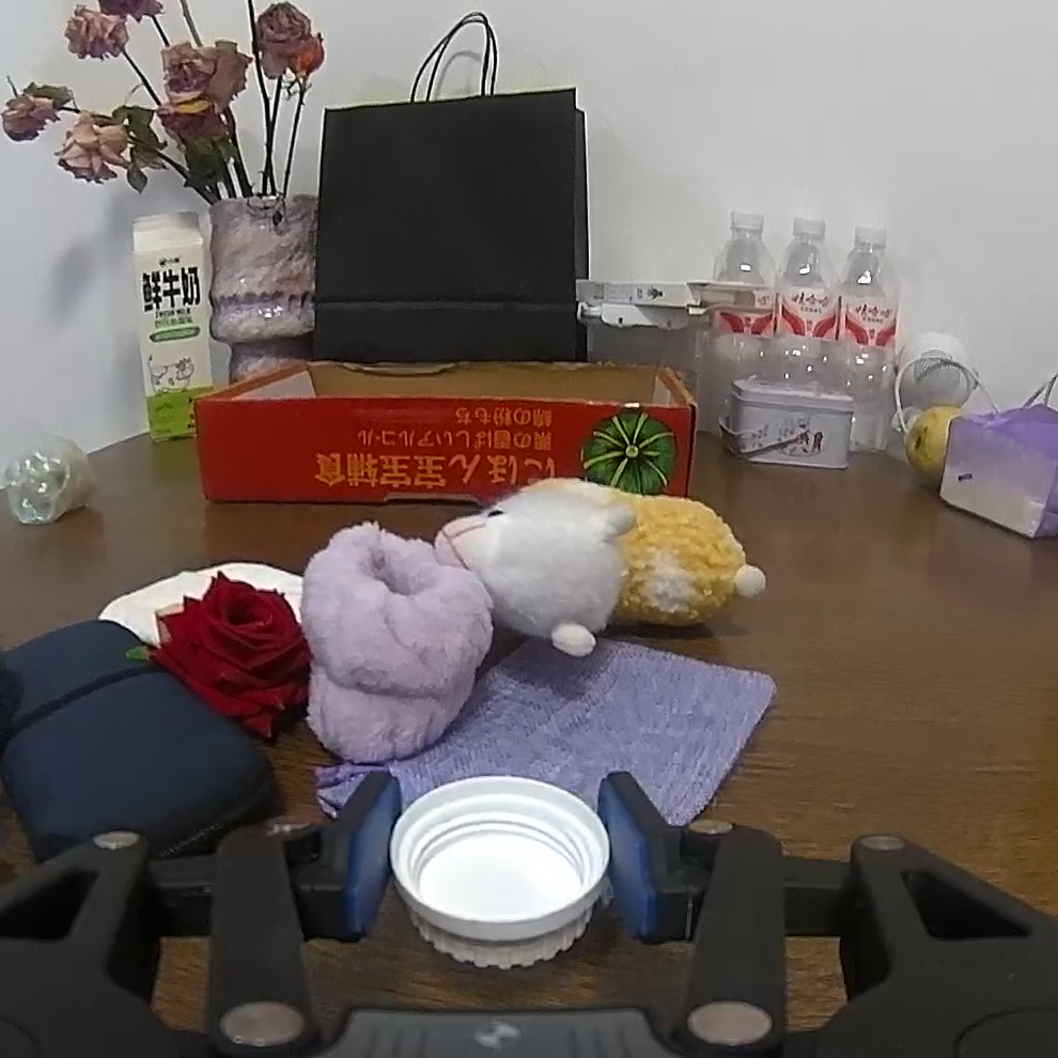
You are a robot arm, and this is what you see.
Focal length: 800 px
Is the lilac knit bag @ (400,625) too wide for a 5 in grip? No
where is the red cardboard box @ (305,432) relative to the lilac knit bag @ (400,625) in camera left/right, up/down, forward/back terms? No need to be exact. Left 4 in, up 5 in, forward 11 in
